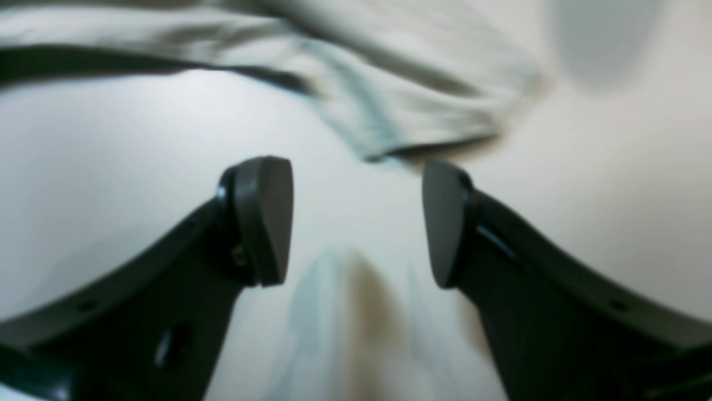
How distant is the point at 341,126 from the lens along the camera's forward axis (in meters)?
0.172

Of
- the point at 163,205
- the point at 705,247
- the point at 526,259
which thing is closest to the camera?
the point at 526,259

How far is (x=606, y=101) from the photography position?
19.7 centimetres

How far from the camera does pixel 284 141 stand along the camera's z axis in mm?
166

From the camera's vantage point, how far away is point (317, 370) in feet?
0.521

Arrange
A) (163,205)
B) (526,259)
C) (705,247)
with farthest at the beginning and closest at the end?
1. (705,247)
2. (163,205)
3. (526,259)

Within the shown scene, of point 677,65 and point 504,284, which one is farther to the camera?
point 677,65

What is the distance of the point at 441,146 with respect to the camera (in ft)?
0.586

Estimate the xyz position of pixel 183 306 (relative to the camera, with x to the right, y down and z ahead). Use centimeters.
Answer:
(-3.9, 2.4, 6.8)

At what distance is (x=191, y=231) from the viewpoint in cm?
7.7

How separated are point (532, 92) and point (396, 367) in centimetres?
18.3

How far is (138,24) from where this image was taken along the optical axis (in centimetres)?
16.1

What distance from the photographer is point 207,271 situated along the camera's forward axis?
0.077 m

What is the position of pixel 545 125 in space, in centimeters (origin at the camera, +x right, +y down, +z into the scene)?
(11.7, -4.7, 18.9)

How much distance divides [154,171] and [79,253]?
5.3cm

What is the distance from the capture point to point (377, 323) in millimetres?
165

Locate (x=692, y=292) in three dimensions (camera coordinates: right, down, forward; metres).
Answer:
(0.216, 0.059, 0.191)

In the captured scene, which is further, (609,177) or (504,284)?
(609,177)

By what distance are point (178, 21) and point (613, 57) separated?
270mm

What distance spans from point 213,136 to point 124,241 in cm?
6.8

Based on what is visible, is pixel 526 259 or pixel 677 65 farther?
pixel 677 65

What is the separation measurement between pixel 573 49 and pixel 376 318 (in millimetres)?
211

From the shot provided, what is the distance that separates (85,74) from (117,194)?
0.064 meters
